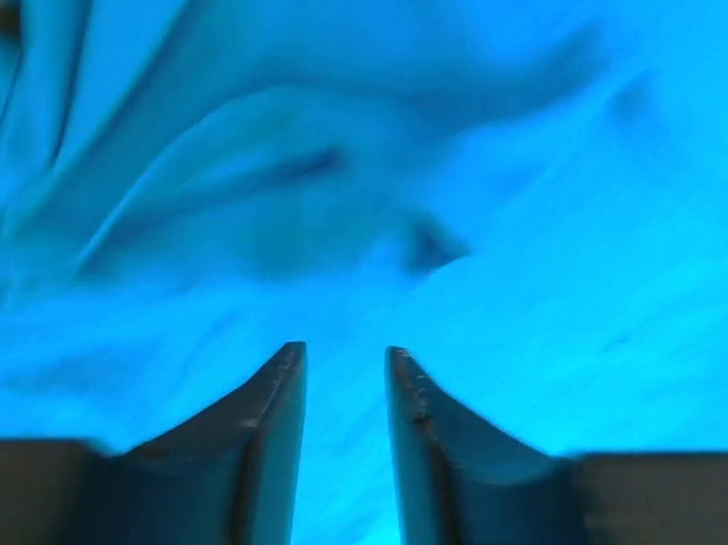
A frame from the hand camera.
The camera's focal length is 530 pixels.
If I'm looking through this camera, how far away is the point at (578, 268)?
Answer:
20.1 cm
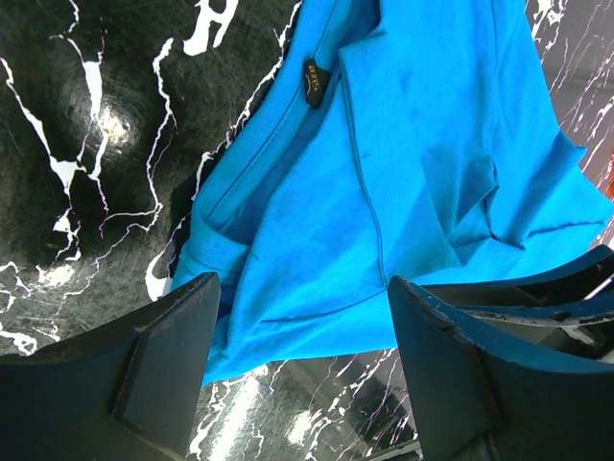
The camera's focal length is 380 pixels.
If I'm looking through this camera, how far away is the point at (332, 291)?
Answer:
23.0 cm
